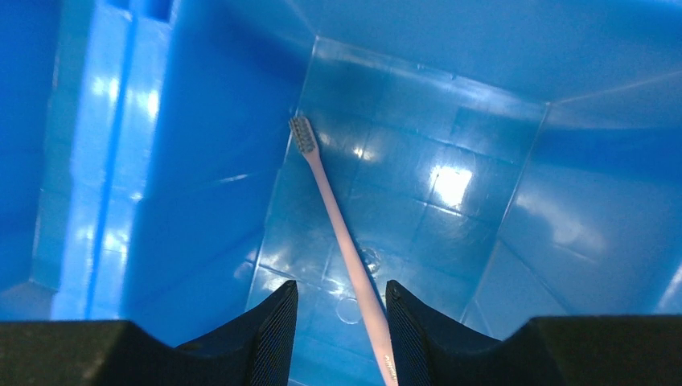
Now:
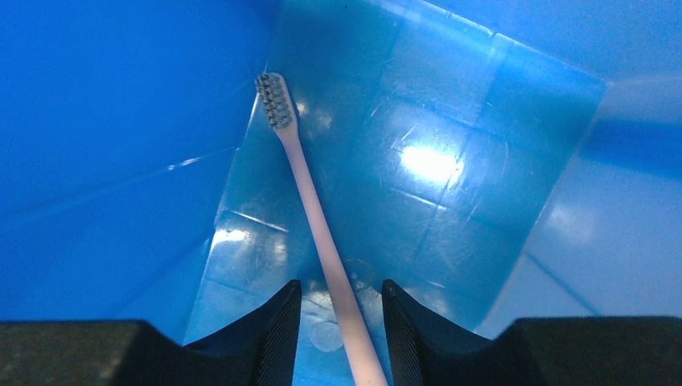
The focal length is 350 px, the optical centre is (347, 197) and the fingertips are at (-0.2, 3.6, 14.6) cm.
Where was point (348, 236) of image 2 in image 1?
[361, 231]
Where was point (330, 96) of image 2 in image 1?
[341, 129]
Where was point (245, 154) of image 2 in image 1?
[285, 173]
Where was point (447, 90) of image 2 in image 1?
[424, 118]
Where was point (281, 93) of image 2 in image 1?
[306, 129]
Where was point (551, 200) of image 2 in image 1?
[515, 195]
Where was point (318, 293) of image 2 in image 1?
[341, 273]
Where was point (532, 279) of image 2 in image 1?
[504, 260]
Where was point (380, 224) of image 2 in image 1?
[384, 220]
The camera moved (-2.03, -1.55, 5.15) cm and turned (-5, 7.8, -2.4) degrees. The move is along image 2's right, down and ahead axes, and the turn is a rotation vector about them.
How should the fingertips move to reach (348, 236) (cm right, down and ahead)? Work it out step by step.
Match in image 1: (361, 231)
Lens distortion: small
With the camera's turn undone = (361, 231) rotated by (5, -7.8, 2.4) degrees = (312, 200)
Disparity in x = 312 − 348 = -36 px
Pixels from centre = 312 − 347 = -35 px
Depth = (focal length × move right − pixels from centre × move ahead) / disparity = (350 × (-2.03) − (-35) × 5.15) / (-36) = (-710.5 − (-180.25)) / (-36) = -530.25 / (-36) = 14.7 cm
Right of the camera = (x − centre x) × depth / focal length = (348 − 347) × 14.7 / 350 = 0.0 cm
Down from the camera = (y − centre y) × depth / focal length = (236 − 197) × 14.7 / 350 = 1.6 cm
From the fingertips = (right, down, depth) − fingertips = (0.0, 1.6, 14.7) − (-0.2, 3.6, 14.6) = (0.2, -2.0, 0.1) cm
Would the fingertips close on that exact spot? maybe
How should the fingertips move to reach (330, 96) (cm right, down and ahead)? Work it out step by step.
Match in image 1: (341, 129)
Lens distortion: small
With the camera's turn undone = (341, 129) rotated by (5, -7.8, 2.4) degrees = (296, 94)
Disparity in x = 296 − 330 = -34 px
Pixels from centre = 296 − 347 = -51 px
Depth = (focal length × move right − pixels from centre × move ahead) / disparity = (350 × (-2.03) − (-51) × 5.15) / (-34) = (-710.5 − (-262.65)) / (-34) = -447.85 / (-34) = 13.2 cm
Right of the camera = (x − centre x) × depth / focal length = (330 − 347) × 13.2 / 350 = -0.6 cm
Down from the camera = (y − centre y) × depth / focal length = (96 − 197) × 13.2 / 350 = -3.8 cm
From the fingertips = (right, down, depth) − fingertips = (-0.6, -3.8, 13.2) − (-0.2, 3.6, 14.6) = (-0.4, -7.4, -1.4) cm
Would the fingertips close on that exact spot? no
